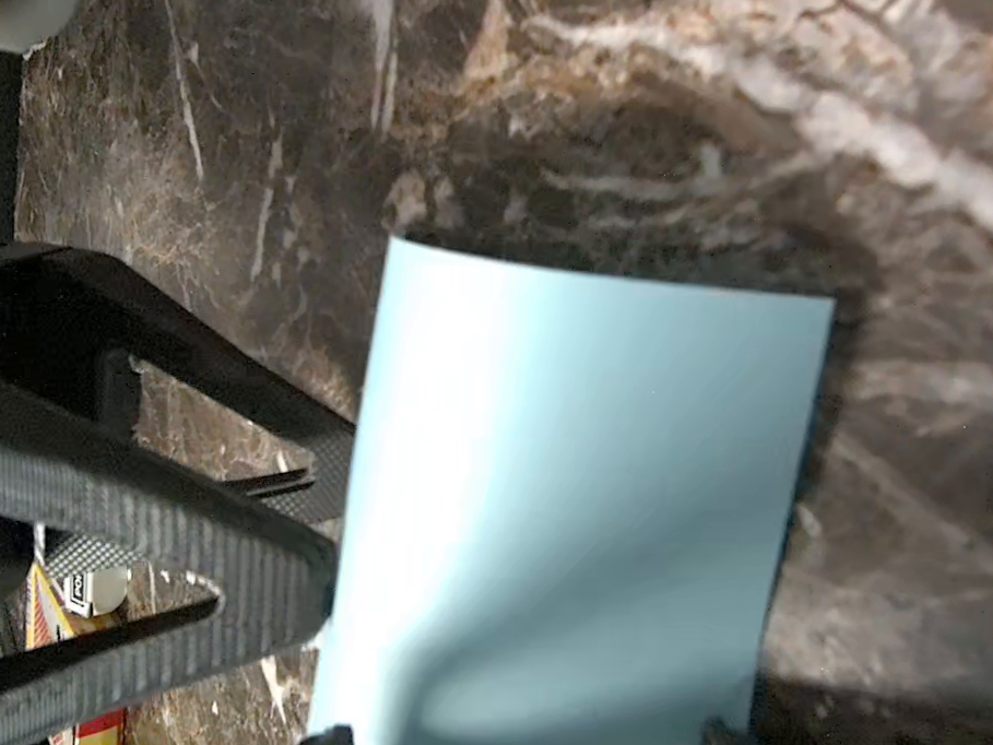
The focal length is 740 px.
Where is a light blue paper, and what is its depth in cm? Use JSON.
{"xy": [684, 381], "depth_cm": 9.2}
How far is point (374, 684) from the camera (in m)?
0.107
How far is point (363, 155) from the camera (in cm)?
17.0
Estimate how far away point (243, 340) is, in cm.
21.9
